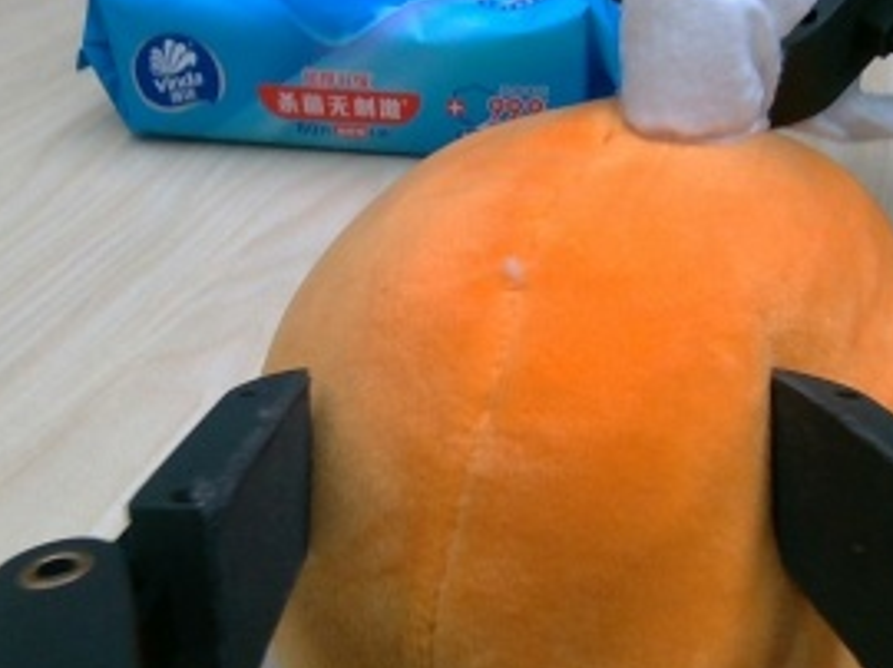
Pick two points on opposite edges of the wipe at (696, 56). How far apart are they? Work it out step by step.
Real size ≈ 2.6 cm
Edges: (623, 56), (782, 56)
Apparent size = 782 - 623 = 159 px
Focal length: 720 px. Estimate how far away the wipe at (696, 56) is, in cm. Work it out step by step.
Distance from the camera = focal length * real size / apparent size = 720 * 2.6 / 159 = 11.8 cm
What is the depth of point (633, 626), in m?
0.076
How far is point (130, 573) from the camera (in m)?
0.064
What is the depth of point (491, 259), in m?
0.086
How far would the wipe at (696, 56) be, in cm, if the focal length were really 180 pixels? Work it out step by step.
Distance from the camera = focal length * real size / apparent size = 180 * 2.6 / 159 = 2.9 cm
